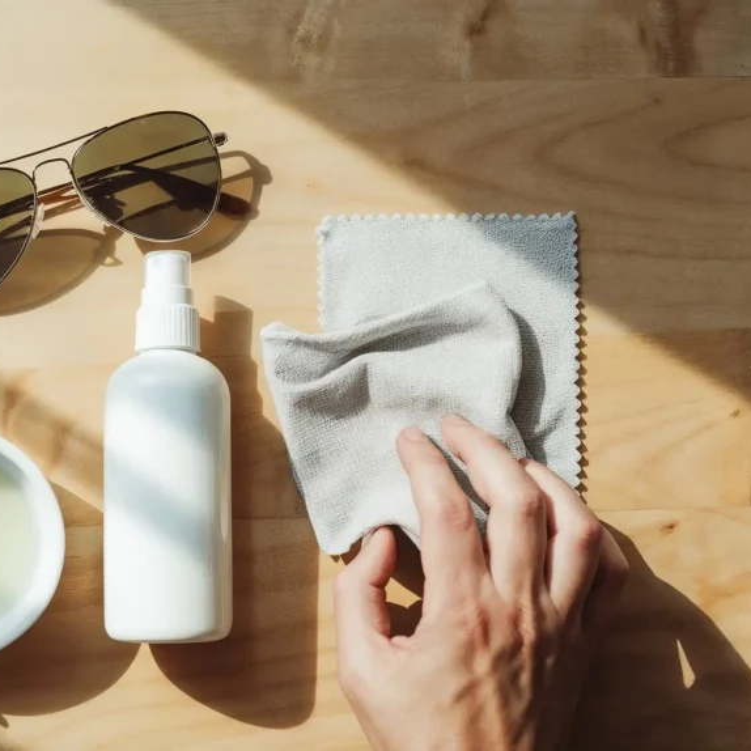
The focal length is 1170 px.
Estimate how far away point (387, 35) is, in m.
0.480
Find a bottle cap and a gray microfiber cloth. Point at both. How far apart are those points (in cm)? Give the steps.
Bottle cap: pixel (168, 304), depth ≈ 44.2 cm
Gray microfiber cloth: pixel (424, 356), depth ≈ 46.2 cm
Difference in the image plane ≈ 10.2 cm
Depth difference = 46.2 - 44.2 = 2.0 cm
Total distance = √(difference in the image plane² + depth difference²) = √(10.2² + 2.0²) = 10.4 cm
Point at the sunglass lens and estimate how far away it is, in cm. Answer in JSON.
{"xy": [152, 175], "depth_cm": 47.2}
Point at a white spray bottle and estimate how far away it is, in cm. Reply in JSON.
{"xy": [168, 475], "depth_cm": 43.8}
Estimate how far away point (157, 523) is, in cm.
43.7
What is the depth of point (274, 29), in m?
0.480
